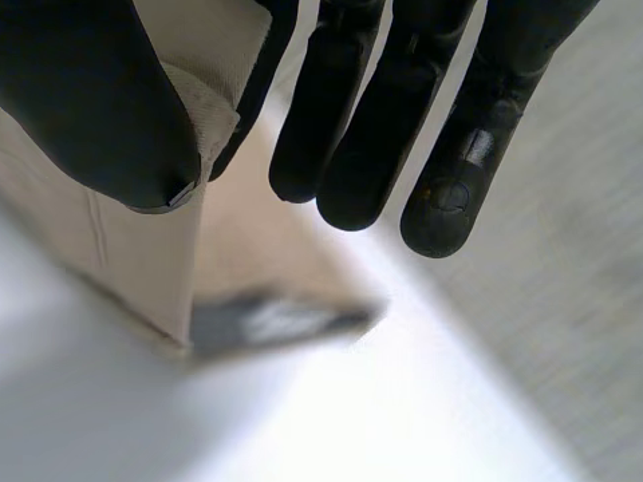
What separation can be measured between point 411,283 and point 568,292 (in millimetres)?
152

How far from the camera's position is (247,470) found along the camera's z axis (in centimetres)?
23.9

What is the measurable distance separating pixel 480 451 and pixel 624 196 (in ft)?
0.888

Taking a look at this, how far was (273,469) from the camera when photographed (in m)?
0.252

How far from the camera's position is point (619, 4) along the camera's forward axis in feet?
1.608

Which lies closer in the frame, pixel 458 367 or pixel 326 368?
pixel 326 368

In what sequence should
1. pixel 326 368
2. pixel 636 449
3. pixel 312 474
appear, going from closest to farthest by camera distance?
pixel 312 474 < pixel 326 368 < pixel 636 449

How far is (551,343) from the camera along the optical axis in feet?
1.811

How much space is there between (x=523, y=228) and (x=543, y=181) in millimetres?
49

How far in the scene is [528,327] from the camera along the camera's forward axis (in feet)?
1.832

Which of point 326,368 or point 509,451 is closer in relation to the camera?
point 326,368

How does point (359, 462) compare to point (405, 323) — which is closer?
point (359, 462)

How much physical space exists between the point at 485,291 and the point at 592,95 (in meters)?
0.212

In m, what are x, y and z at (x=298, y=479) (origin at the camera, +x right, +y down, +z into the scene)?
(-0.012, 0.118, 0.259)

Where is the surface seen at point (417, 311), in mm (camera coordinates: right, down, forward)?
(95, 71, 542)

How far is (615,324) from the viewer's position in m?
0.527

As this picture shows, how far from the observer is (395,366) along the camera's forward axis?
423 millimetres

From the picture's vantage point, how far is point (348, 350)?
383 millimetres

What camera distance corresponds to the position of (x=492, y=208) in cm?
55.5

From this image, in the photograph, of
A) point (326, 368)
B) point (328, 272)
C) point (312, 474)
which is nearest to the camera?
point (312, 474)

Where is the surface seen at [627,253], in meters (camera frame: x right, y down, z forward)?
(0.284, 0.012, 0.515)

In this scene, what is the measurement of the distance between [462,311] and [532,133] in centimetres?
19.5

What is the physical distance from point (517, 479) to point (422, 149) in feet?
1.071
